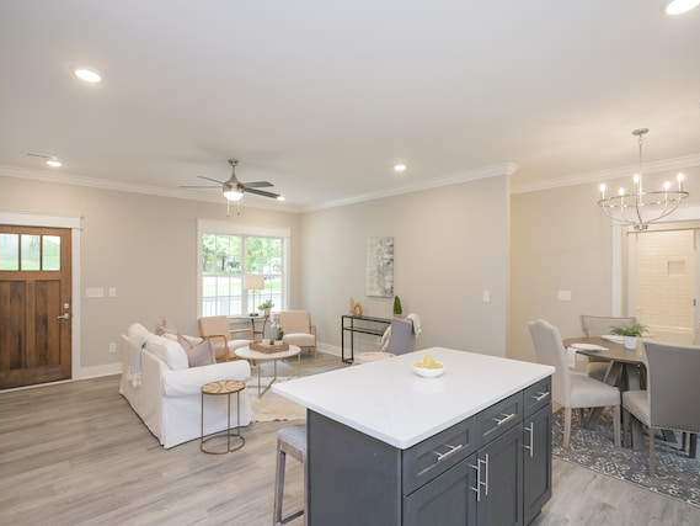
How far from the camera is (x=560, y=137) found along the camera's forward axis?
3550 millimetres

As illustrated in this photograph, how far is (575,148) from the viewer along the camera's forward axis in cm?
385

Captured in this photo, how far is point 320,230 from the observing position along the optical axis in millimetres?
7266

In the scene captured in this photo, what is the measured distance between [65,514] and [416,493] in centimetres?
241

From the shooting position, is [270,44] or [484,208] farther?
[484,208]

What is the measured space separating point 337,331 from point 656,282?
5784mm

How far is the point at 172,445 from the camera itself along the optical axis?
3304mm

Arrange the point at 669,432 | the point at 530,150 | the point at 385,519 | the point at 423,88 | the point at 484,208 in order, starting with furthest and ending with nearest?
1. the point at 484,208
2. the point at 530,150
3. the point at 669,432
4. the point at 423,88
5. the point at 385,519

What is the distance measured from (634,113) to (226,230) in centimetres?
585

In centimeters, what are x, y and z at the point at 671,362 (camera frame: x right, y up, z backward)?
(231, -72, -260)

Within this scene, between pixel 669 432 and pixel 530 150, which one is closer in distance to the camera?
pixel 669 432

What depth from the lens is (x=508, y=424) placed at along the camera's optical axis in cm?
188

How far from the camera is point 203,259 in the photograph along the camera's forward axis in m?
6.51

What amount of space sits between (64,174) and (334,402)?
547 centimetres

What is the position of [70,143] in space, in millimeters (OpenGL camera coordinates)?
(-2870, 1228, -3981)

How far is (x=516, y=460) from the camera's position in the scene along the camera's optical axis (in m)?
1.93

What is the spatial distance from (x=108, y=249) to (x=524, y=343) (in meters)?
6.18

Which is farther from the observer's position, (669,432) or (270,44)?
(669,432)

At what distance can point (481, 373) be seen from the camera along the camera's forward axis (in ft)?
7.11

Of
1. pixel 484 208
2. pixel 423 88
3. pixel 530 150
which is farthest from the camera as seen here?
pixel 484 208

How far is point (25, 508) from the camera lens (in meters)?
2.52

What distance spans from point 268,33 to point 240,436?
10.6 ft

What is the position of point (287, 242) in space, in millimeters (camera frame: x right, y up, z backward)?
(-1234, 413, -7507)
